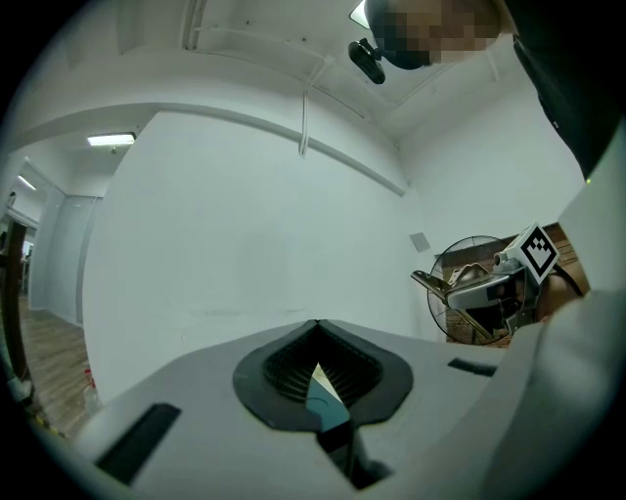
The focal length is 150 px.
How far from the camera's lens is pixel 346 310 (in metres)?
0.81

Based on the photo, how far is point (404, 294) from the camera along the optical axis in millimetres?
1136

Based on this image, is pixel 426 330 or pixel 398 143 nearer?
pixel 426 330

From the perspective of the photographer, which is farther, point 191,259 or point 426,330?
point 426,330

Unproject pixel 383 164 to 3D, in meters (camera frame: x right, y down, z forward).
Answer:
(0.744, -0.906, 1.371)

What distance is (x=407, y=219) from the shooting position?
56.43 inches

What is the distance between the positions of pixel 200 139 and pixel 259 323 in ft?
3.41

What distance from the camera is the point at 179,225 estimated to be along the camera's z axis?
505mm

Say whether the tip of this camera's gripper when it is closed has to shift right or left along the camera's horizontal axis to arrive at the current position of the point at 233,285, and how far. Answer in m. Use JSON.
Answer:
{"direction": "left", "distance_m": 0.352}

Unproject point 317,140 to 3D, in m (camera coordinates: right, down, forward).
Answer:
(0.022, -0.801, 0.941)

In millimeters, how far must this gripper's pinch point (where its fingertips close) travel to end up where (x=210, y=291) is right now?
611

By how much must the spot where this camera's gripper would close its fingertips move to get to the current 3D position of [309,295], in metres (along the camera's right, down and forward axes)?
(-0.032, 0.184, 0.618)

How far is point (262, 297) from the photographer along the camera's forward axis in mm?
619

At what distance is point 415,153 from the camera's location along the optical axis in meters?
1.54

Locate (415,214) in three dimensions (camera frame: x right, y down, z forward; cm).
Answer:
(111.3, -38.2, 142.5)

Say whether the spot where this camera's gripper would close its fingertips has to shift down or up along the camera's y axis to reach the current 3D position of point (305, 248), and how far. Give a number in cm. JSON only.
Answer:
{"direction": "up", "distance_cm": 5.5}

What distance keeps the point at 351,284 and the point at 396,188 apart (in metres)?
1.23

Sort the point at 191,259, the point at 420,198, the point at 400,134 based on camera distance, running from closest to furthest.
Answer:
the point at 191,259
the point at 420,198
the point at 400,134

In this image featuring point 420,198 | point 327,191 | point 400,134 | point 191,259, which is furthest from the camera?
point 400,134

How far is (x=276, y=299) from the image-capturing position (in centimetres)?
64.6

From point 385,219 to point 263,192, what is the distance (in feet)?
3.35

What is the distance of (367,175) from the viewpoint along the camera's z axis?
124.3cm

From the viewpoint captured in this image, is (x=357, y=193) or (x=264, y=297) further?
(x=357, y=193)

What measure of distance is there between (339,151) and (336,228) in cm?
65.5

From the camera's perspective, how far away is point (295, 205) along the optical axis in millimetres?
804

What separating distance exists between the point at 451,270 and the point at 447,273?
0.05 metres

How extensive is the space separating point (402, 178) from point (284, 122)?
4.815 ft
